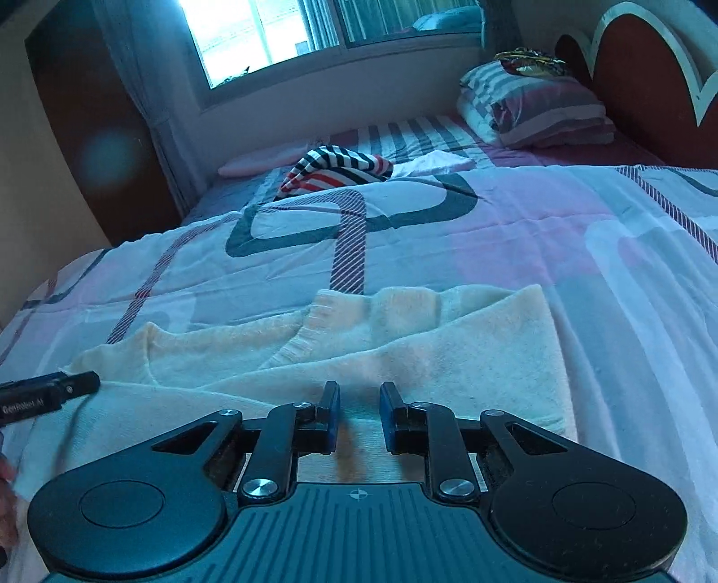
Question: Could you check if the striped garment at 337,173 is closer to the camera than 2000 mm?
Answer: yep

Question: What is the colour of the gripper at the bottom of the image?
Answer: Black

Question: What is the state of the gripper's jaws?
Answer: Slightly open

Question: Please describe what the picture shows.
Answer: The picture shows a two-jawed gripper in front of a cream garment laid on a patterned bedspread, with striped bedding, pillows and a window in the background.

